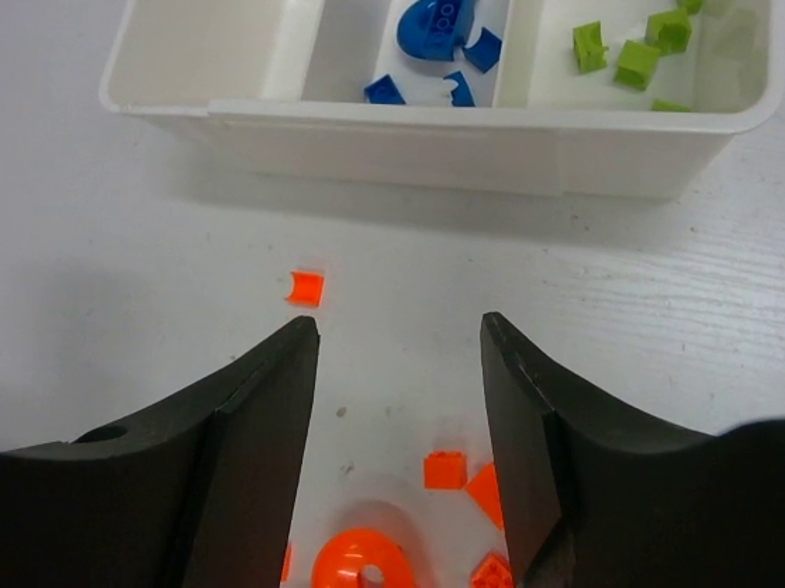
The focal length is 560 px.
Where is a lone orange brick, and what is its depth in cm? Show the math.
Pixel: (305, 287)
Endpoints: (304, 305), (308, 271)
Apparent size = √((308 - 304)² + (305 - 271)²) = 34 px
Physical size ≈ 1.8 cm
Distance from the camera = focal length · physical size / apparent size = 560 · 1.8 / 34 = 29.6 cm
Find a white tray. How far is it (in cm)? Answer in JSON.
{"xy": [429, 137], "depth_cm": 21.2}
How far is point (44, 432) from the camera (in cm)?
32.8
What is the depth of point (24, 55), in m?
0.417
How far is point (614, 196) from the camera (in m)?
0.257
